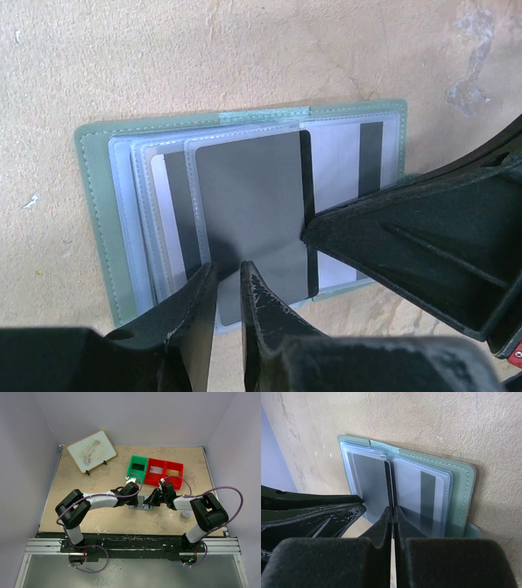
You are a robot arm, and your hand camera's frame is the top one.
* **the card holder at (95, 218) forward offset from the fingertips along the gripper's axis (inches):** 0.5
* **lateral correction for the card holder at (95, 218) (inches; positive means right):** -2.1
